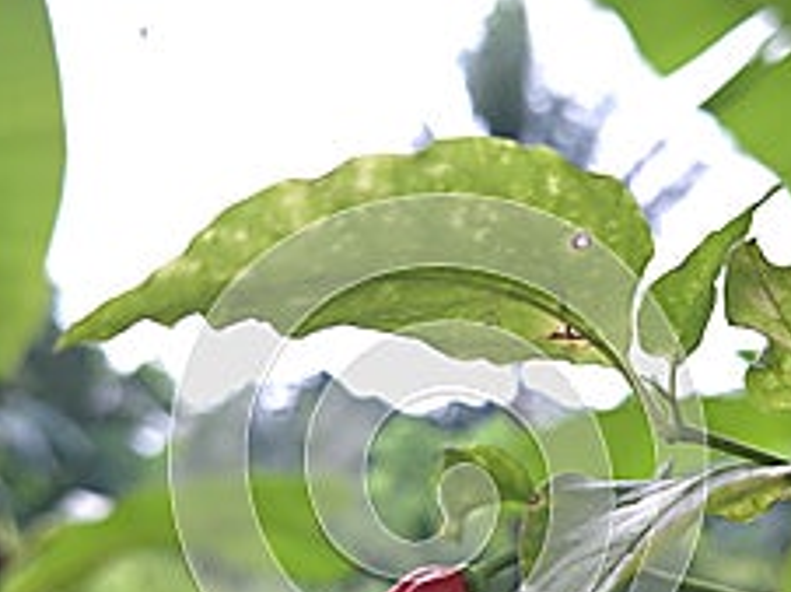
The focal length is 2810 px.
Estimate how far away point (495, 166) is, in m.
0.36
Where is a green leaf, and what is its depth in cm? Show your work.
Location: (418, 257)
Edges: (68, 334), (649, 243)
Apparent size = sqrt((649 - 68)^2 + (334 - 243)^2) = 588 px
Real size ≈ 7.6 cm
Distance from the camera = focal length * real size / apparent size = 2810 * 7.6 / 588 = 36.3 cm
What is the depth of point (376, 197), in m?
0.36
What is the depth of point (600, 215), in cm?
36.3
